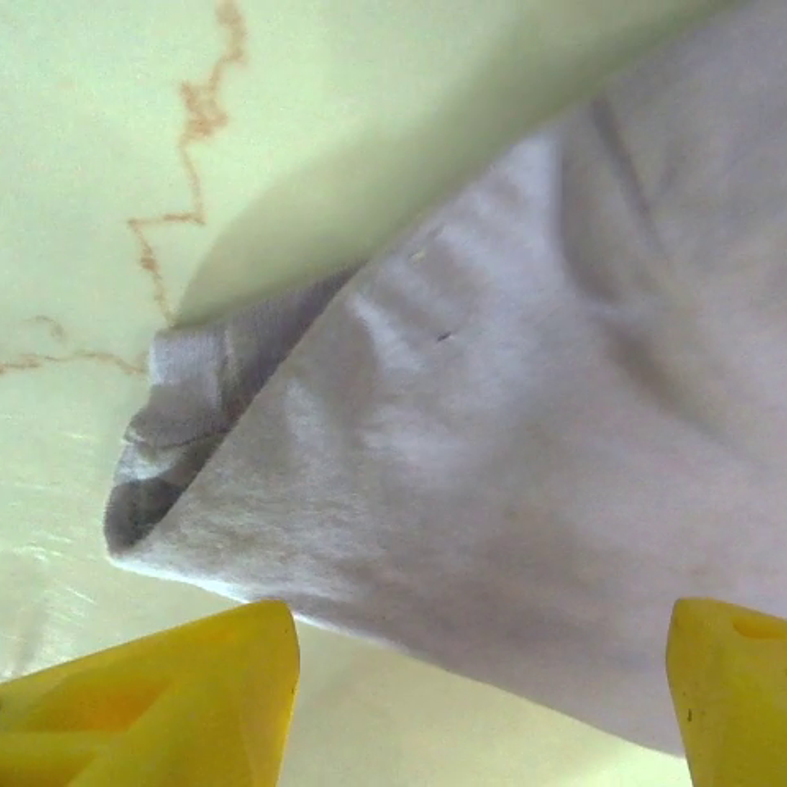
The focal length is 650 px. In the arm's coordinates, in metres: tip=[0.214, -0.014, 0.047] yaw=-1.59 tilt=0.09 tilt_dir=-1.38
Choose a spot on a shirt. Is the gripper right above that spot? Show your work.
Shirt: pixel (422, 410)
Where the gripper would land: (464, 499)
Offset right in the picture: about -0.007 m
Offset up in the picture: about 0.021 m
Picture right, in the arm's axes = (cos(yaw), sin(yaw)) = (cos(-1.59), sin(-1.59)) = (-0.019, -1.000)
Picture up, in the arm's axes = (-sin(yaw), cos(yaw)) = (1.000, -0.019)
Move = offset right * picture right + offset up * picture up = -0.007 * (-0.019, -1.000) + 0.021 * (1.000, -0.019) = (0.021, 0.007) m
New position = tip + move = (0.214, -0.014) + (0.021, 0.007) = (0.235, -0.007) m
Length of the move = sqrt(0.021^2 + 0.007^2) = 0.022 m
Lined up (within 0.02 m)? 0.022 >= 0.02, so no
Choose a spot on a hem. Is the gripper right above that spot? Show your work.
Hem: pixel (454, 663)
Where the gripper would land: (464, 499)
Offset right in the picture: about -0.003 m
Offset up in the picture: about -0.044 m
Picture right, in the arm's axes = (cos(yaw), sin(yaw)) = (cos(-1.59), sin(-1.59)) = (-0.019, -1.000)
Picture up, in the arm's axes = (-sin(yaw), cos(yaw)) = (1.000, -0.019)
Move = offset right * picture right + offset up * picture up = -0.003 * (-0.019, -1.000) + (-0.044) * (1.000, -0.019) = (-0.044, 0.004) m
New position = tip + move = (0.214, -0.014) + (-0.044, 0.004) = (0.170, -0.010) m
Length of the move = sqrt((-0.044)^2 + 0.004^2) = 0.044 m
Lined up (within 0.02 m)? 0.044 >= 0.02, so no
